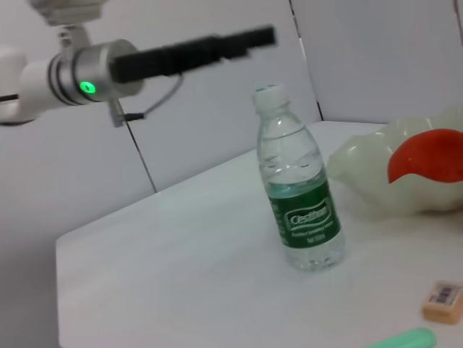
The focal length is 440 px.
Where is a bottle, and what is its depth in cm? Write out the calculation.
Location: (301, 196)
Opposite edges: (269, 86), (319, 270)
Apparent span = √((319 − 269)² + (270 − 86)²) = 191 px
Real span ≈ 17.6 cm
Distance = focal length × real span ÷ apparent span = 440 × 17.6 ÷ 191 = 40.5 cm
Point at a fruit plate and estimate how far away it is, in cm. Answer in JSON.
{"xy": [364, 170], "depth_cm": 54.7}
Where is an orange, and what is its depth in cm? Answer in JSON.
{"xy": [427, 156], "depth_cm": 44.5}
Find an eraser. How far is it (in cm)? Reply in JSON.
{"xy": [443, 300], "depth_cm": 30.9}
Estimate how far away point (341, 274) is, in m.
0.40
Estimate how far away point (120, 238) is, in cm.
69.5
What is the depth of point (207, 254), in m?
0.54
